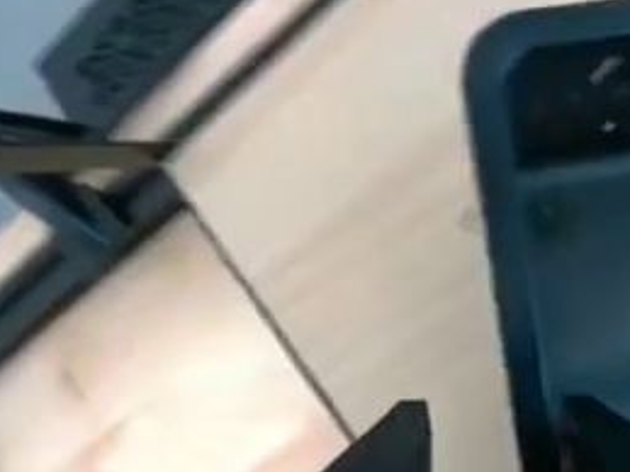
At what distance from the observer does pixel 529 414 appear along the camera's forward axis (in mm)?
85

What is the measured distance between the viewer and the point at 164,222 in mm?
311

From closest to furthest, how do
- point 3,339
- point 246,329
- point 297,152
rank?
point 297,152 → point 246,329 → point 3,339

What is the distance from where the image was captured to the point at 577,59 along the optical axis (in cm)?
8.7

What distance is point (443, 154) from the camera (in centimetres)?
20.3

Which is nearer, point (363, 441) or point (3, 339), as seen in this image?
point (363, 441)

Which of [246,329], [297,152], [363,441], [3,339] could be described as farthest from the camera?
[3,339]

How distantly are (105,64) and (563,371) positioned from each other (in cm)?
61.2

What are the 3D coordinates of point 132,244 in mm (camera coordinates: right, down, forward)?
(-68, 4, 313)

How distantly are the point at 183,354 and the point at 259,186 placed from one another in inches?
4.30

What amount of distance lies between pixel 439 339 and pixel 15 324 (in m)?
0.200

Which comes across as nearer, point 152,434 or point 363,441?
point 363,441

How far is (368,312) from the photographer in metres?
0.214

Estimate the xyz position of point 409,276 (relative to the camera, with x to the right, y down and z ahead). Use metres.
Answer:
(0.026, 0.011, 0.209)

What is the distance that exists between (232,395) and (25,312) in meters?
0.094

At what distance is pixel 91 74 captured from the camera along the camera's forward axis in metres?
0.694

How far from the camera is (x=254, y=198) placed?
226 millimetres

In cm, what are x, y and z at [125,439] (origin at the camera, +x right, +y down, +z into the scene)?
(-7.5, 8.2, 32.4)

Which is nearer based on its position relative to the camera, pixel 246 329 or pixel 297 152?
pixel 297 152

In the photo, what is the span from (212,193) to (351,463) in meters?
0.155

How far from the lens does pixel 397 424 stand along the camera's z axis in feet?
0.309

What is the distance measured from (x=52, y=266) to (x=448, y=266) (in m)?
0.177

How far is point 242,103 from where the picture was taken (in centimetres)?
22.6
